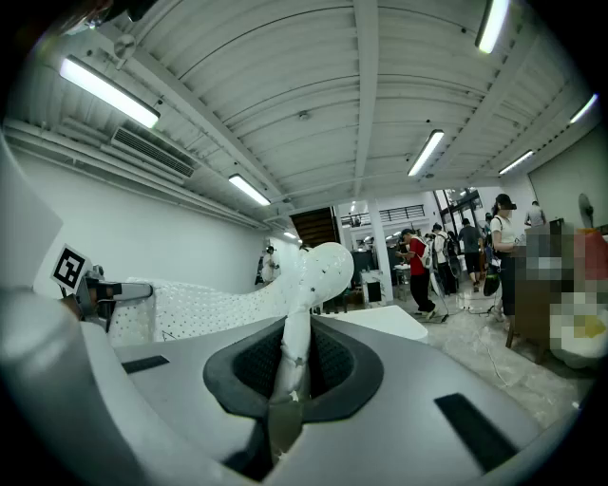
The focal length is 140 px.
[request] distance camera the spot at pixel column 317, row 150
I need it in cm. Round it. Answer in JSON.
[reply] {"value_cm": 203}
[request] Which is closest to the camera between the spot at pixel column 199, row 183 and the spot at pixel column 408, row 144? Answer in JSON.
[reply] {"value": "spot at pixel column 408, row 144"}
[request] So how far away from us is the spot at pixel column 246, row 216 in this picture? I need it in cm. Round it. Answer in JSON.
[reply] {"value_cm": 350}
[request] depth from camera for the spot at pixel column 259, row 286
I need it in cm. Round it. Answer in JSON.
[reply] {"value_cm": 432}
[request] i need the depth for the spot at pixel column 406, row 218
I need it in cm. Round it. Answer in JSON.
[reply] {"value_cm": 513}
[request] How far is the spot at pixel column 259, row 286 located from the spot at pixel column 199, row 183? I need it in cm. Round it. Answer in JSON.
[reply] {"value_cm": 326}
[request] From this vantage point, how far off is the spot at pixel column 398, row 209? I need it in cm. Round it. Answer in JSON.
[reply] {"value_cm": 517}
